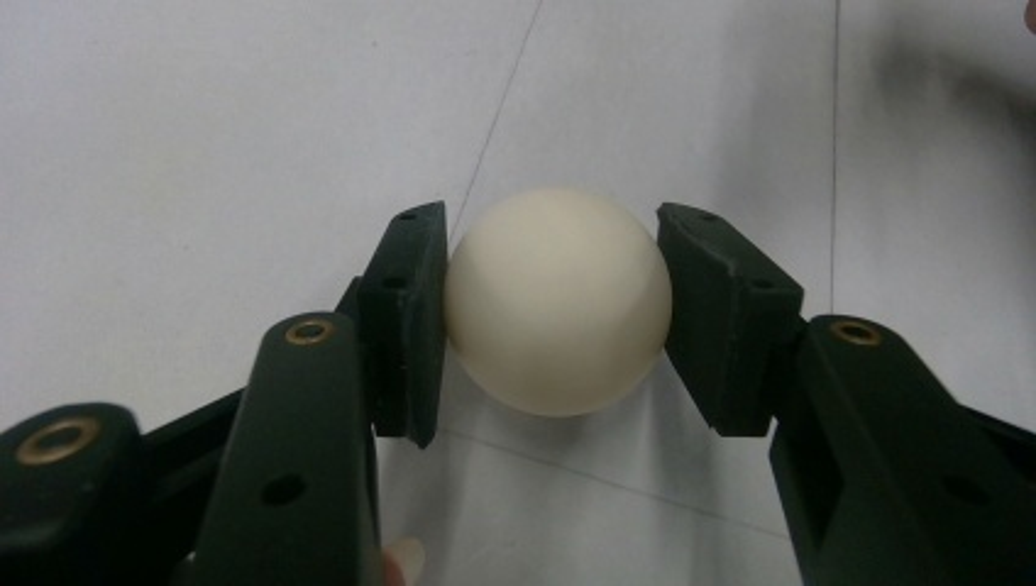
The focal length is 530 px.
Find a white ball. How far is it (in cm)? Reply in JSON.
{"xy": [558, 294], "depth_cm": 7.9}
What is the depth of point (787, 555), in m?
0.106
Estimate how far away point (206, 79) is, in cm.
13.1
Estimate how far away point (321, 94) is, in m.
0.135
